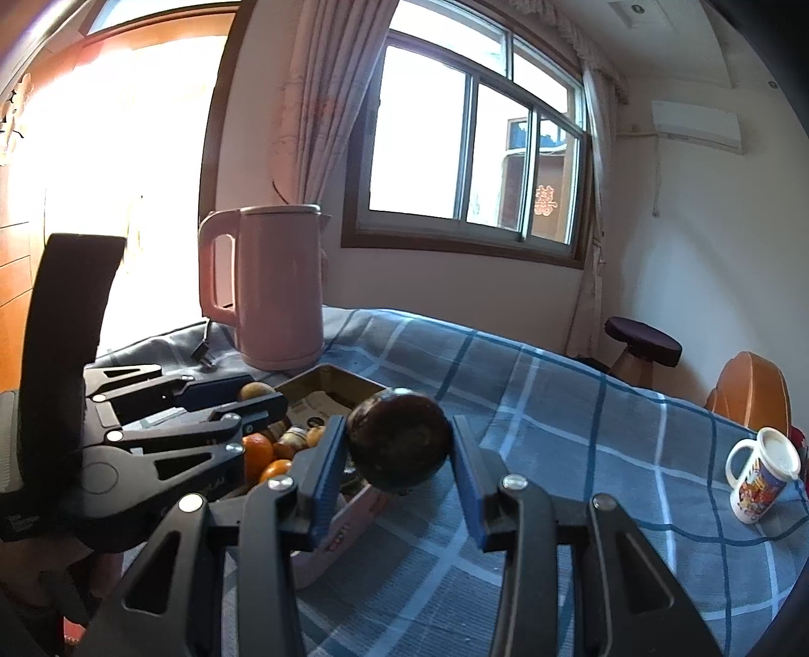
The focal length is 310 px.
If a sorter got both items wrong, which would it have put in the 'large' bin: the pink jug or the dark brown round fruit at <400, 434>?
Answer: The dark brown round fruit
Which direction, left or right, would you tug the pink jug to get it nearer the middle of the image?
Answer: Right
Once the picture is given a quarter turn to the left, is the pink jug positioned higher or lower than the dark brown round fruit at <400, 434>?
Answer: Lower
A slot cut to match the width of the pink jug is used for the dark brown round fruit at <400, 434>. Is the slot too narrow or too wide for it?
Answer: Too wide
